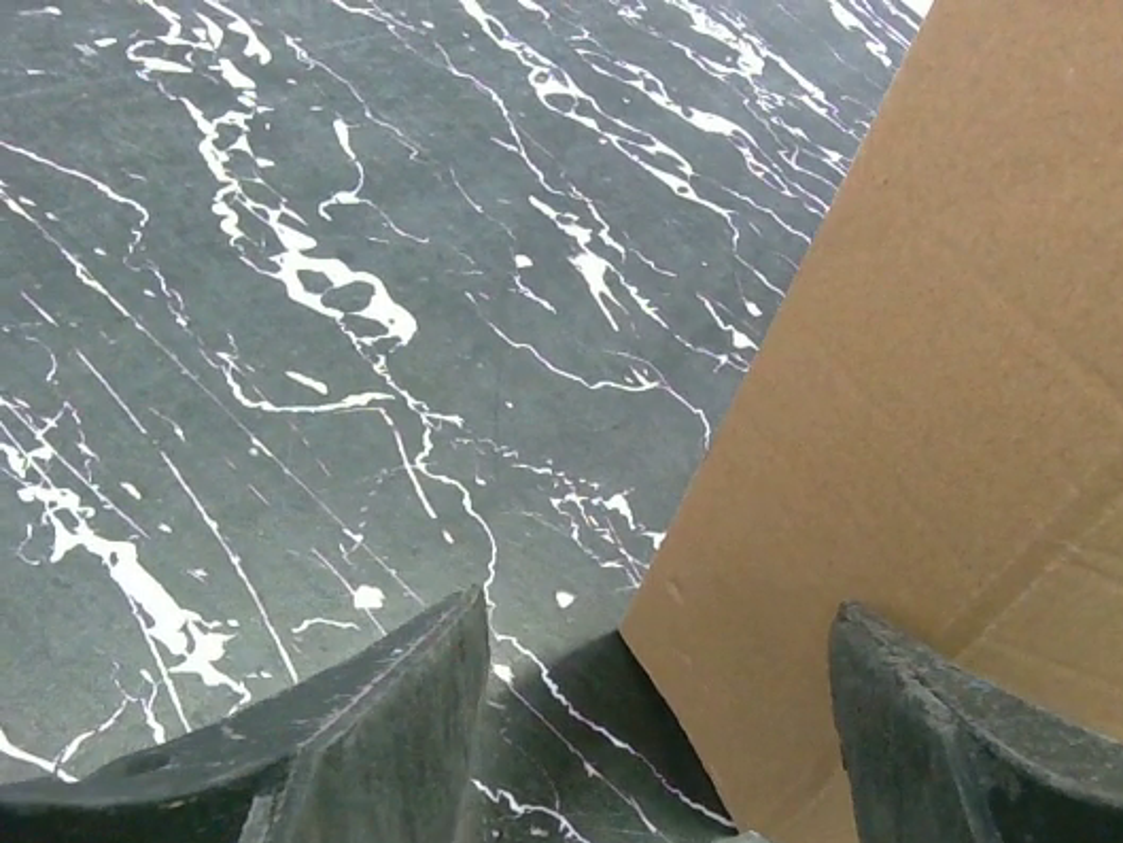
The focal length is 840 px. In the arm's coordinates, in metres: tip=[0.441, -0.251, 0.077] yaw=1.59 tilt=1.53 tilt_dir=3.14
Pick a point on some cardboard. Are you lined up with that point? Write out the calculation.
Cardboard: pixel (1045, 415)
Where the gripper would land if lowered vertically: (547, 740)
Gap right in the picture ≈ 0.026 m
Gap up in the picture ≈ 0.002 m
Picture right, in the arm's axes = (cos(yaw), sin(yaw)) = (cos(1.59), sin(1.59)) = (-0.019, 1.000)
Picture up, in the arm's axes = (-sin(yaw), cos(yaw)) = (-1.000, -0.019)
Move = gap right * picture right + gap up * picture up = 0.026 * (-0.019, 1.000) + 0.002 * (-1.000, -0.019) = (-0.002, 0.026) m
Goal = tip + move = (0.441, -0.251) + (-0.002, 0.026) = (0.439, -0.225) m
Length of the move = sqrt((-0.002)^2 + 0.026^2) = 0.026 m
Lined up (within 0.02 m)? 0.026 >= 0.02, so no
